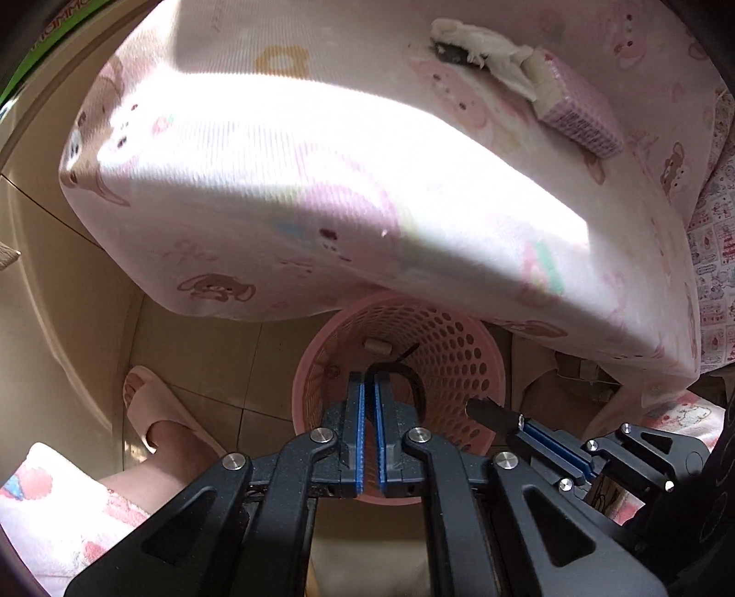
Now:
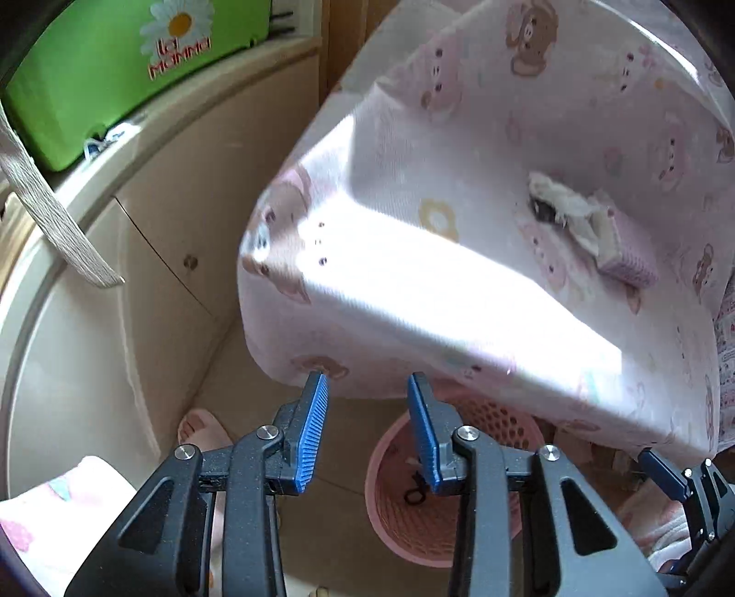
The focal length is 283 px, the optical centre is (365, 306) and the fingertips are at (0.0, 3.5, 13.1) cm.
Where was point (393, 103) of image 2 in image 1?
out of view
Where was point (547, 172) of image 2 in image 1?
[456, 18]
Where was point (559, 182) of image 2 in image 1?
[472, 24]
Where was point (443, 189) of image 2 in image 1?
[299, 36]
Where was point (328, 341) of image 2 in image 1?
[201, 252]
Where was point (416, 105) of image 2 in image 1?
out of view
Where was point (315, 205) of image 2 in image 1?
[130, 89]
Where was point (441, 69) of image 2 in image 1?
out of view
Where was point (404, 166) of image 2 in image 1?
[249, 24]
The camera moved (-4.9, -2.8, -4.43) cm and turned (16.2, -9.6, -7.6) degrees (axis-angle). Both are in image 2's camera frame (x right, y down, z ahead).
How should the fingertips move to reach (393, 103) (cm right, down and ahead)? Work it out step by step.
In image 1: out of view, so can't triangulate
Depth by eye ≈ 15.7 cm
Right of the camera ≈ 2.0 cm
Down from the camera ≈ -14.0 cm
Offset = (right, down, depth) - fingertips = (2.0, -14.0, 15.7) - (0.0, 3.5, 13.1) = (2.0, -17.5, 2.6) cm
Is that point where the fingertips would close? no
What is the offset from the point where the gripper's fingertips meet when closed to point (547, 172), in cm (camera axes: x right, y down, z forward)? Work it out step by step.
In image 1: (456, 18)
Lens distortion: too large to triangulate
Depth by eye ≈ 19.0 cm
Right of the camera ≈ 16.0 cm
Down from the camera ≈ -11.8 cm
Offset = (right, down, depth) - fingertips = (16.0, -11.8, 19.0) - (0.0, 3.5, 13.1) = (16.0, -15.3, 5.9) cm
Is that point where the fingertips would close? no
